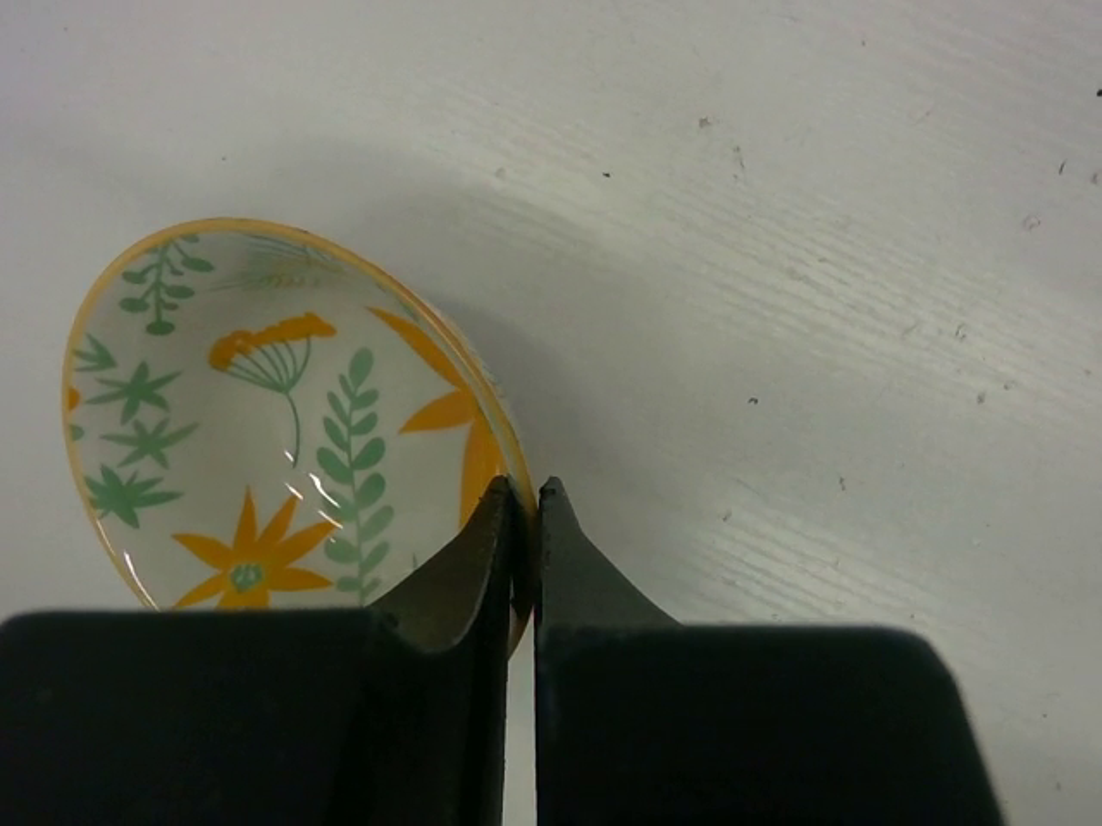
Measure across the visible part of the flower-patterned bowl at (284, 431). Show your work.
Actual size ~ 10.0 cm
Opposite edges: (86, 506), (448, 325)
Size in pixels = sqrt((448 - 86)**2 + (506 - 325)**2) = 405 px
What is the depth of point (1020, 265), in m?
0.167
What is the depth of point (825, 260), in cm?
17.4
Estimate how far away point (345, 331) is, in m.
0.181
